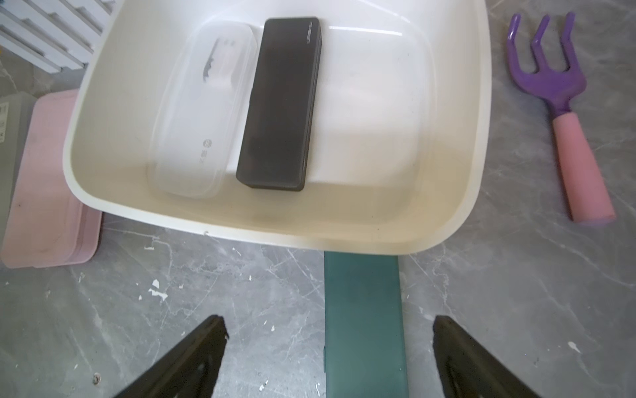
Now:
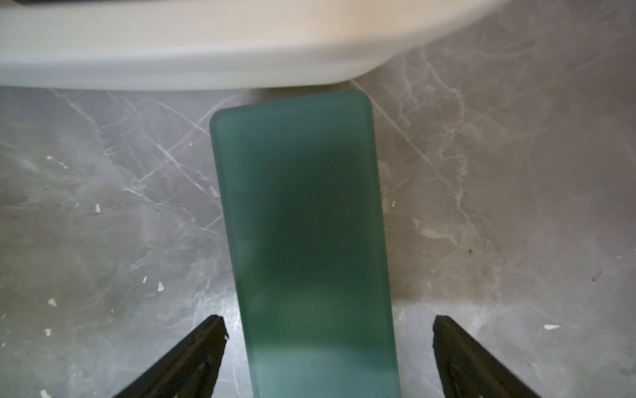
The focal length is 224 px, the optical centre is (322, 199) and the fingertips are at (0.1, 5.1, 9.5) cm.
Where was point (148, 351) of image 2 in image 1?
[257, 370]
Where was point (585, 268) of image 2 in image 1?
[527, 353]
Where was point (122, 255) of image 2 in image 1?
[256, 306]
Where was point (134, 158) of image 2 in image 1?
[274, 254]
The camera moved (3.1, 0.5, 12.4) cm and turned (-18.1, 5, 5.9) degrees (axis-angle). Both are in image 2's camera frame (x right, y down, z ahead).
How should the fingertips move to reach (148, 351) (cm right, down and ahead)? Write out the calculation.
Same point in image 1: (257, 370)
Lens distortion: small
Without the rotation = (257, 370) rotated by (18.1, -5, -5.9) degrees = (260, 285)
Shift in x = 260 - 148 = 112 px
Pixels from centre = 260 - 322 = -62 px
Depth = (focal length * move right - pixels from centre * move ahead) / shift = (224 * 3.1 - (-62) * 12.4) / 112 = (694.4 - (-768.8)) / 112 = 1463.2 / 112 = 13.1 cm
Right of the camera ≈ -10.3 cm
Down from the camera ≈ 8.3 cm
From the fingertips = (right, down, depth) - fingertips = (-10.3, 8.3, 13.1) - (0.1, 5.1, 9.5) = (-10.4, 3.2, 3.6) cm
Would the fingertips close on that exact spot? no
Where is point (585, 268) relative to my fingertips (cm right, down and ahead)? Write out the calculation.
Same point in image 1: (527, 353)
Lens distortion: small
Without the rotation = (527, 353) rotated by (18.1, -5, -5.9) degrees = (480, 243)
Shift in x = 480 - 585 = -105 px
Pixels from centre = 480 - 322 = 158 px
Depth = (focal length * move right - pixels from centre * move ahead) / shift = (224 * 3.1 - 158 * 12.4) / (-105) = (694.4 - 1959.2) / (-105) = -1264.8 / (-105) = 12.0 cm
Right of the camera ≈ 14.2 cm
Down from the camera ≈ 3.4 cm
From the fingertips = (right, down, depth) - fingertips = (14.2, 3.4, 12.0) - (0.1, 5.1, 9.5) = (14.1, -1.7, 2.5) cm
Would the fingertips close on that exact spot? no
